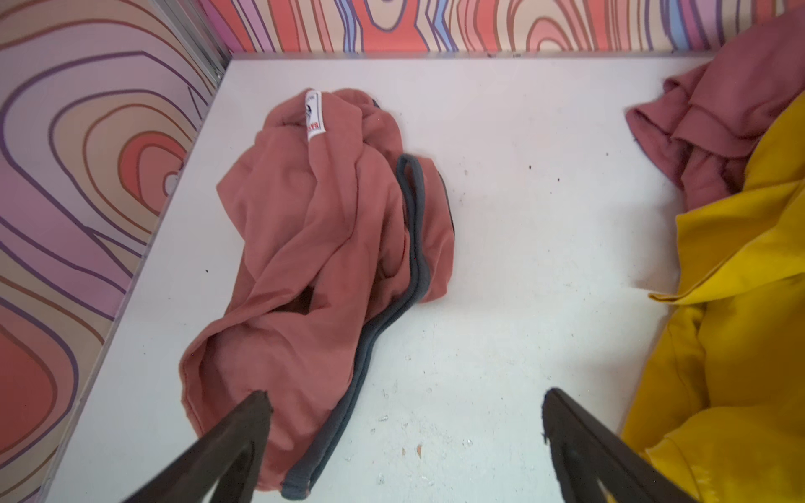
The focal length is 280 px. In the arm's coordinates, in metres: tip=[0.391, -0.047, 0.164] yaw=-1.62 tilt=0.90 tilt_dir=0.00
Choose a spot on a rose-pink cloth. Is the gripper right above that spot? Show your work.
Rose-pink cloth: at (332, 244)
Going straight down, the gripper lands at: (413, 394)
Offset right in the image ≈ -0.062 m
Offset up in the image ≈ 0.103 m
Image right, in the arm's axes = (cos(yaw), sin(yaw)) = (cos(-1.62), sin(-1.62)) = (-0.049, -0.999)
Image up, in the arm's axes = (-sin(yaw), cos(yaw)) = (0.999, -0.049)
Move = offset right * image right + offset up * image up = -0.062 * (-0.049, -0.999) + 0.103 * (0.999, -0.049) = (0.106, 0.057) m
Goal = tip + move = (0.391, -0.047) + (0.106, 0.057) = (0.497, 0.010) m
Length of the move = sqrt(0.106^2 + 0.057^2) = 0.120 m
Lined up (within 0.02 m)? 0.120 >= 0.02, so no
